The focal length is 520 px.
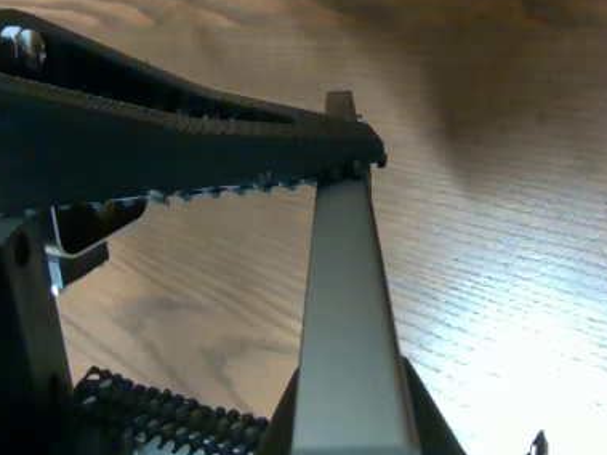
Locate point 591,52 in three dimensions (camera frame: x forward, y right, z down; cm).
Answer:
(19.2, 11.2, -6.8)

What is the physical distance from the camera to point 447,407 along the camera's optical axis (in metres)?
0.252

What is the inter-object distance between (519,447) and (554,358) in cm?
4.8

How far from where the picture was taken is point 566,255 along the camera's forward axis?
209mm

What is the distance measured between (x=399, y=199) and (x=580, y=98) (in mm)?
92

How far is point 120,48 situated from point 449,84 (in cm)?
24.9

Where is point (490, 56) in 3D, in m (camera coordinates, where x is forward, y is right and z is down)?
(0.217, 0.081, -0.073)

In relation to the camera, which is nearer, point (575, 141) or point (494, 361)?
point (575, 141)

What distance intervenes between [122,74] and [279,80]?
7.79 inches

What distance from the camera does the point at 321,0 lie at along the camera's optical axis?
26.6 centimetres

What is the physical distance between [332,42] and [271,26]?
43mm

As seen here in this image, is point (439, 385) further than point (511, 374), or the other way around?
point (439, 385)

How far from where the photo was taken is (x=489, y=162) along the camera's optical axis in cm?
22.4

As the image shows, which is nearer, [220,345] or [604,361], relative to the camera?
[604,361]

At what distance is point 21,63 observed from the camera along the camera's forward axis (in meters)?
0.094

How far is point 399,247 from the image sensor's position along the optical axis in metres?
0.257

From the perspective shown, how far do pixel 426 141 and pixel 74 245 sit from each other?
156 millimetres

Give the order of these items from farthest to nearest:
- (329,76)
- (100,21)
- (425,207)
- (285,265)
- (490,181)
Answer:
1. (100,21)
2. (285,265)
3. (329,76)
4. (425,207)
5. (490,181)

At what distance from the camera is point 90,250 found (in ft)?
0.575

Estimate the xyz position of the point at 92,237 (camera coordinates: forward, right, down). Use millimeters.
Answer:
(171, -67, 3)

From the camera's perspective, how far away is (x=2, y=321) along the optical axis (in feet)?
0.411

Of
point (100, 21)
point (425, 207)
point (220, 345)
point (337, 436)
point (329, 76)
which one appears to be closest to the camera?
point (337, 436)

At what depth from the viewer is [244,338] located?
0.335m
